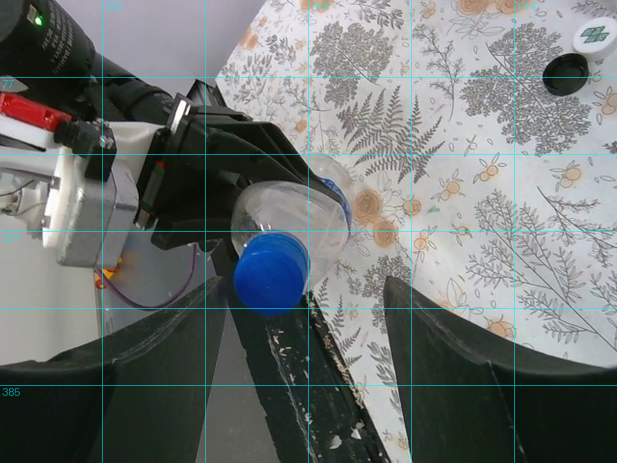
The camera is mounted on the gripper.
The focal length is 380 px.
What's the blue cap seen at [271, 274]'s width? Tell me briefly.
Something like 29 millimetres.
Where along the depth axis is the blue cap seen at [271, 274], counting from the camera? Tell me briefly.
I'd estimate 151 millimetres.
